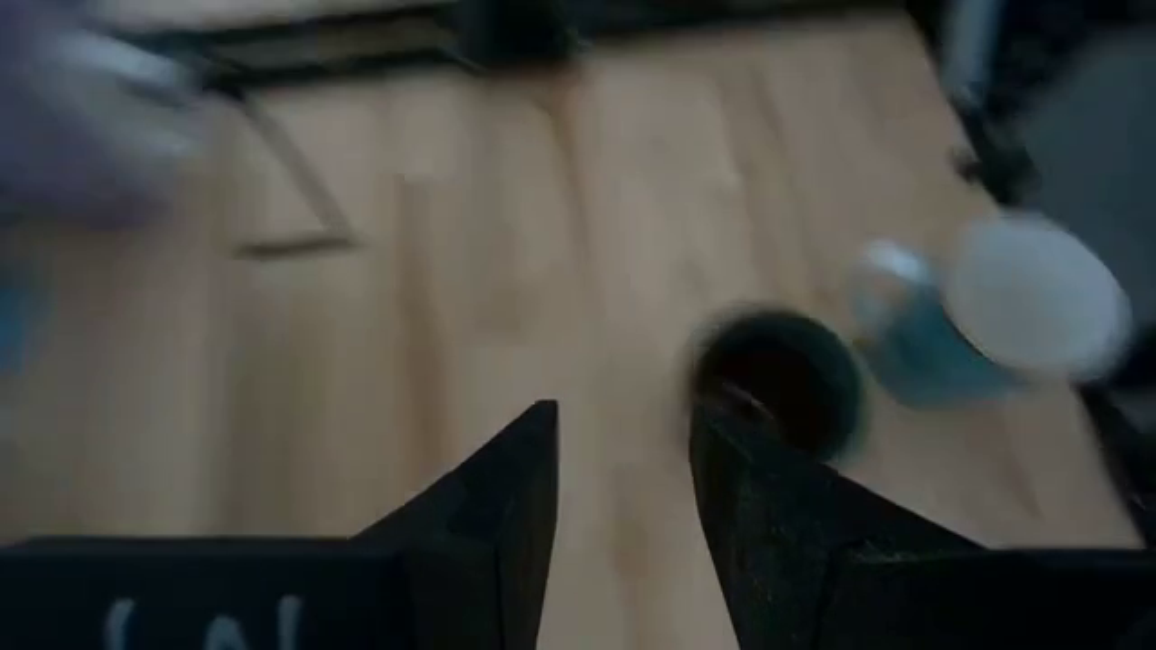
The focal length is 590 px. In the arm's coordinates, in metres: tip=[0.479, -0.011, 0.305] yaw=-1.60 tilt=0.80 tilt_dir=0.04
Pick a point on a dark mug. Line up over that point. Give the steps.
Dark mug: at (777, 376)
Where the gripper would land: (632, 559)
Gap right in the picture ≈ 0.095 m
Gap up in the picture ≈ 0.105 m
Picture right, in the arm's axes = (cos(yaw), sin(yaw)) = (cos(-1.60), sin(-1.60)) = (-0.029, -1.000)
Picture up, in the arm's axes = (-sin(yaw), cos(yaw)) = (1.000, -0.029)
Move = gap right × picture right + gap up × picture up = 0.095 × (-0.029, -1.000) + 0.105 × (1.000, -0.029) = (0.102, -0.098) m
New position = tip + move = (0.479, -0.011) + (0.102, -0.098) = (0.581, -0.109) m
Distance to move = √(0.102² + (-0.098)²) = 0.141 m
Lined up already (within 0.02 m)? 0.141 ≥ 0.02, so no
